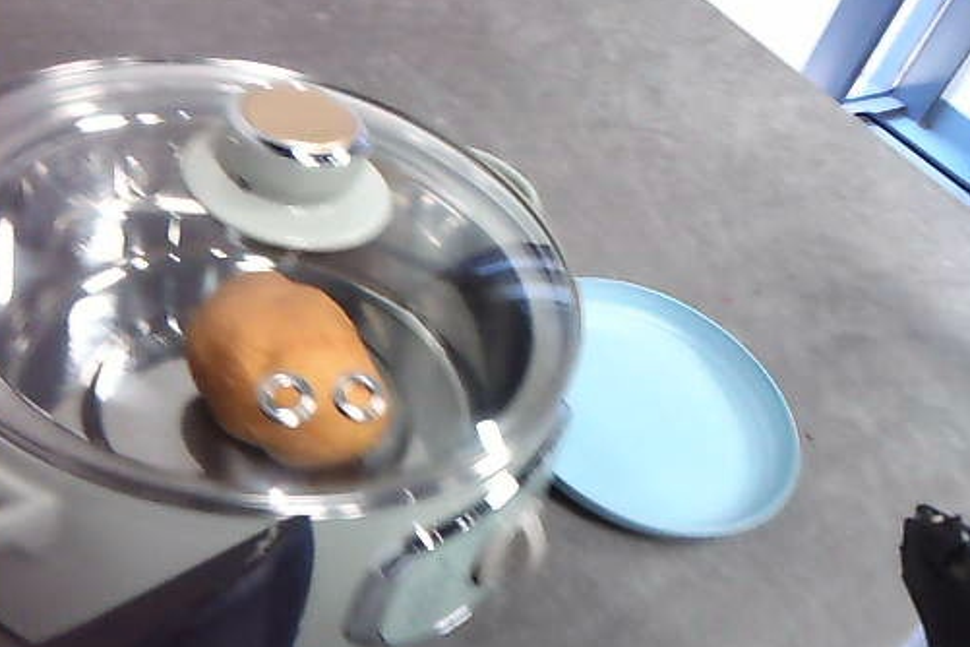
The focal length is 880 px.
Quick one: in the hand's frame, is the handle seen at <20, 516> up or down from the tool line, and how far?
5.7 cm down
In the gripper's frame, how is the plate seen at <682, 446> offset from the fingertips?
4.3 cm right, 16.7 cm down and 37.3 cm forward
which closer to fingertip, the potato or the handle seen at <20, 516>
The handle
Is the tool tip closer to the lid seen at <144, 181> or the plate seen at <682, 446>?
The lid
